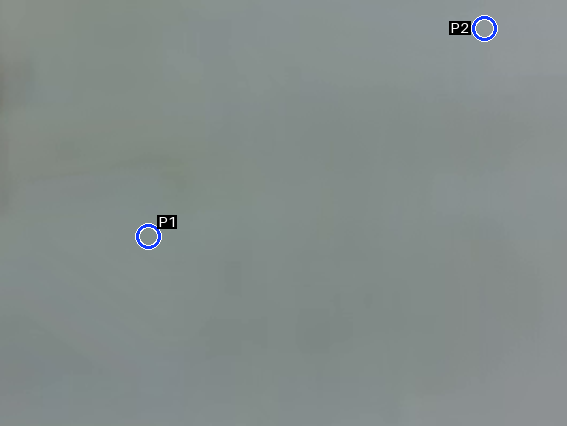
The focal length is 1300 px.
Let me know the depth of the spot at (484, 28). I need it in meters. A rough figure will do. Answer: 0.60 m
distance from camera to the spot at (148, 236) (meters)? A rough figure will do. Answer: 0.54 m
